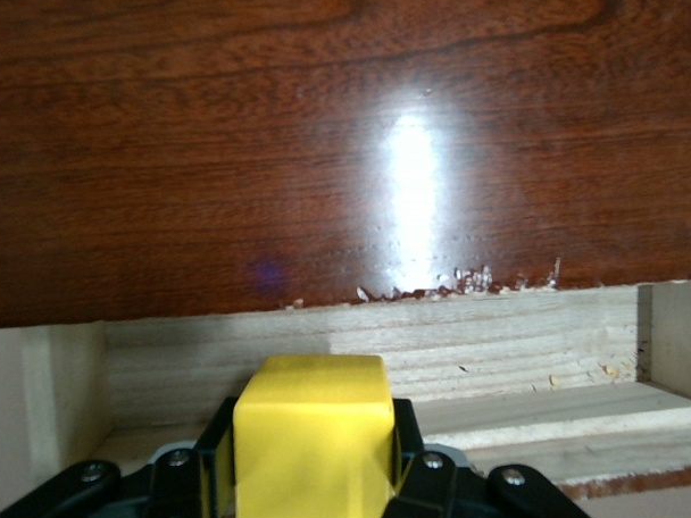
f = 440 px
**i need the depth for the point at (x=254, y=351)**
0.226 meters

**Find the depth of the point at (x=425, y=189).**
0.145 meters

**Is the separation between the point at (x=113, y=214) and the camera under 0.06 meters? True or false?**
false

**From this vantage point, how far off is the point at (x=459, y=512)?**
0.100 meters

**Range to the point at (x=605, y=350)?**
0.251 meters

